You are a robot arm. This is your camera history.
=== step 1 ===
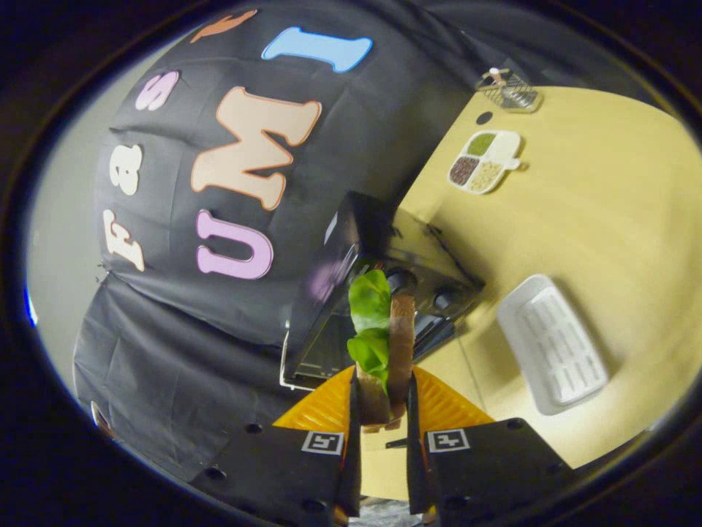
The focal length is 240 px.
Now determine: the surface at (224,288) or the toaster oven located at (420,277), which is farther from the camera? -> The surface at (224,288).
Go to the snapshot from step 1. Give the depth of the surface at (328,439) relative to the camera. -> 0.060 m.
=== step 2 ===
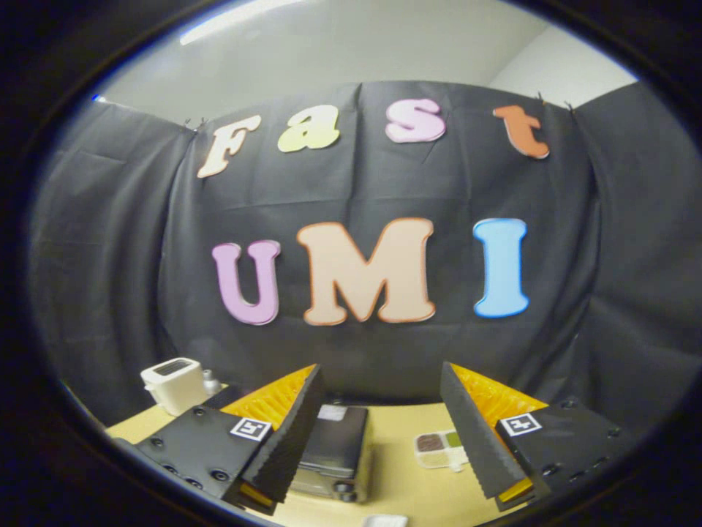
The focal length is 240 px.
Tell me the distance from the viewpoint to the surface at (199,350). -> 0.802 m.
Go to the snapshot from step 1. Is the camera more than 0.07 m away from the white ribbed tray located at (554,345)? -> Yes.
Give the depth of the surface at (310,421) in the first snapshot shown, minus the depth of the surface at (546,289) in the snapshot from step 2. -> -0.479 m.
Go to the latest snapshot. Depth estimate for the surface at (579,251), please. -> 0.540 m.
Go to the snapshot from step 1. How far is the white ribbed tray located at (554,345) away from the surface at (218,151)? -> 0.871 m.
